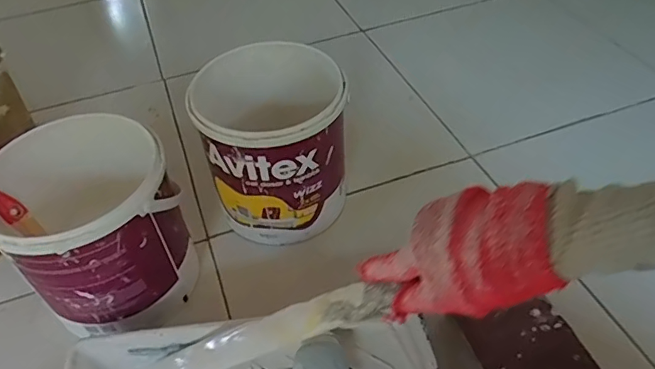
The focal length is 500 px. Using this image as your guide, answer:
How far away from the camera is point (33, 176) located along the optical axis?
23.65 inches

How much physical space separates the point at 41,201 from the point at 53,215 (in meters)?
0.02

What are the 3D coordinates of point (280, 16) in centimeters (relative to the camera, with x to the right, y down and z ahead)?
(-10.2, -36.2, 107.8)

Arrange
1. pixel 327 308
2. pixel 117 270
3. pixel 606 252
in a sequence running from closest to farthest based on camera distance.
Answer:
pixel 606 252 → pixel 327 308 → pixel 117 270

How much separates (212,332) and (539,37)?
1.09 m

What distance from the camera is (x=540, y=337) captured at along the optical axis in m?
0.50

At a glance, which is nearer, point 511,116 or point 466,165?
point 466,165

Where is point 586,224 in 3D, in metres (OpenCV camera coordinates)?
(0.153, 0.024, 0.300)

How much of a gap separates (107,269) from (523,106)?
1.33 m

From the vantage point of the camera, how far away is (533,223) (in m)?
0.31

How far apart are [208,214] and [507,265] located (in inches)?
18.80

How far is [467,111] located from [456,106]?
0.146ft

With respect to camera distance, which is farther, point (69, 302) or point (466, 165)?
point (466, 165)

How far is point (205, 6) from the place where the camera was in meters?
1.30

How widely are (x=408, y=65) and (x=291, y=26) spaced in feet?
1.89

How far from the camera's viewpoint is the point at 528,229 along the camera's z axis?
1.006ft

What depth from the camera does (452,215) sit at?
1.119ft

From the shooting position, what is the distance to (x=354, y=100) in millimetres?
949

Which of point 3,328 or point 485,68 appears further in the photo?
point 485,68

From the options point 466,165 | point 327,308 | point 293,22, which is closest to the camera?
point 327,308

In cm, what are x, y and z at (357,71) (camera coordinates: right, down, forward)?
(5.6, -20.9, 93.0)

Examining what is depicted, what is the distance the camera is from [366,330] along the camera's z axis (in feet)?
1.70

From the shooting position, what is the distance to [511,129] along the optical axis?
1.59m
